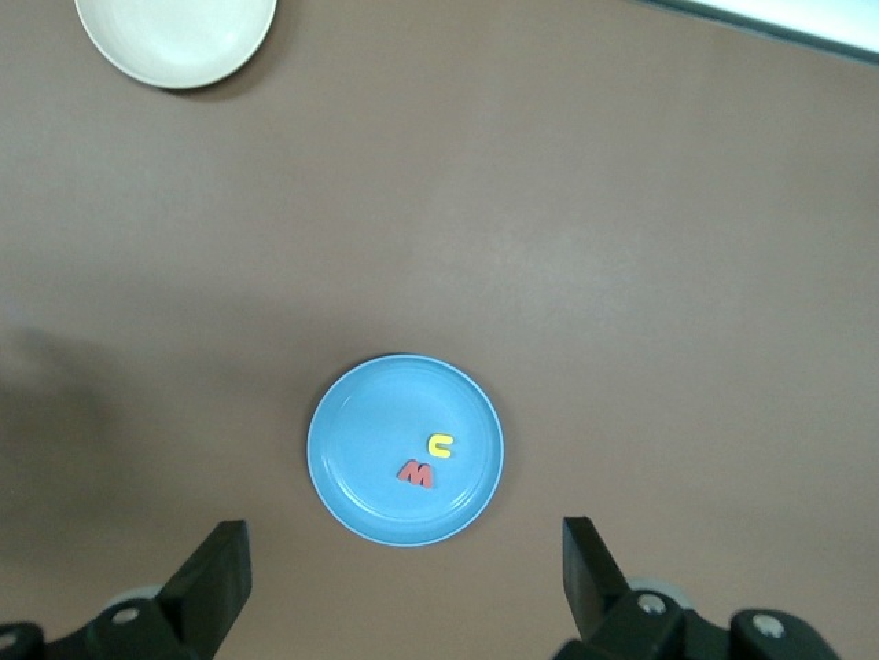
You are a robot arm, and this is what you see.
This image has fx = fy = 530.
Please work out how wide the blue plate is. 19.7 centimetres
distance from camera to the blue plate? 55.1 centimetres
